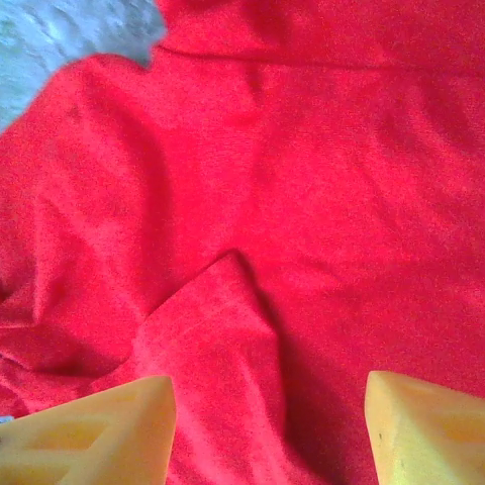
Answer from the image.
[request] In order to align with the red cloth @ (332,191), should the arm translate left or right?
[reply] Right
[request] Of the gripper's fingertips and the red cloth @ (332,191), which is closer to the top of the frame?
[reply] The red cloth @ (332,191)
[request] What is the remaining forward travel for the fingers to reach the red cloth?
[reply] 6.2 cm
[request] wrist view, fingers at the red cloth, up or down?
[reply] Up
